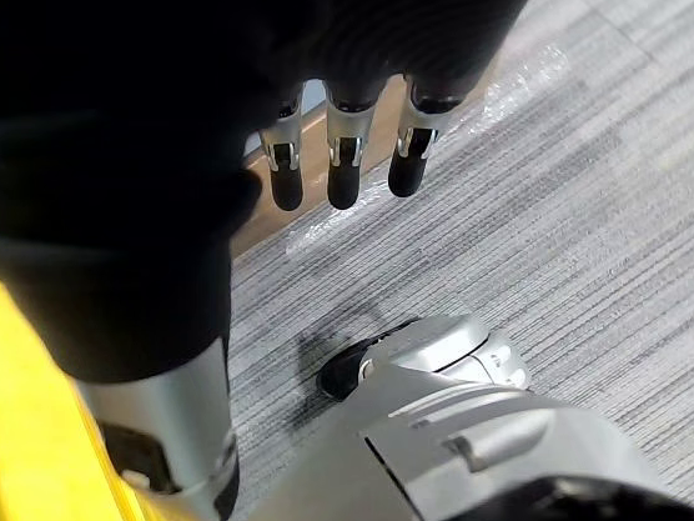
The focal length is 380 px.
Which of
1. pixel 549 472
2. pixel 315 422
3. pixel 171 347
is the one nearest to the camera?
pixel 171 347

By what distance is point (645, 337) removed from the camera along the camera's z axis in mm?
531

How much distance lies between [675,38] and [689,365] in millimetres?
483

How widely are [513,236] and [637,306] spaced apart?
0.601ft

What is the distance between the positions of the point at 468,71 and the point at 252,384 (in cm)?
53.3

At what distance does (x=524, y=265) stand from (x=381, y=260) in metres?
0.20

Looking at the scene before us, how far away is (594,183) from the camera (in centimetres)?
56.6

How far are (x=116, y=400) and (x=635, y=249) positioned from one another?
2.152 ft

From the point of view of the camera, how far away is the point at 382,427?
0.15 m

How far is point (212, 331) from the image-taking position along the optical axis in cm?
6.5

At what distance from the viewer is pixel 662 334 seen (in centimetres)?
53.1

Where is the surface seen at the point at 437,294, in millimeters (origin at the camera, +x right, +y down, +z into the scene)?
(126, 48, 542)

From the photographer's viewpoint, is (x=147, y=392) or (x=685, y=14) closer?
(x=147, y=392)

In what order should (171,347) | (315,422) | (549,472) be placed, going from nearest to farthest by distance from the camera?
(171,347), (549,472), (315,422)

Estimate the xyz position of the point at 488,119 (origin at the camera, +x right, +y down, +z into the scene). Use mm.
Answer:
(214, -215, 594)

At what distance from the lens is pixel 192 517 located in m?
0.09

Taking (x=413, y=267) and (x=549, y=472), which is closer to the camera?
(x=549, y=472)

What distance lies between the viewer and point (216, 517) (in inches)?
3.53

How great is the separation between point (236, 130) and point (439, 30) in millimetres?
40

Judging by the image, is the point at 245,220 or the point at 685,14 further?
the point at 685,14

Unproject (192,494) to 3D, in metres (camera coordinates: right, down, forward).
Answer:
(-0.034, 0.051, 0.079)

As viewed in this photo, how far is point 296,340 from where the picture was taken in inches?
21.41

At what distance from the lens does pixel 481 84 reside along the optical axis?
0.60 m
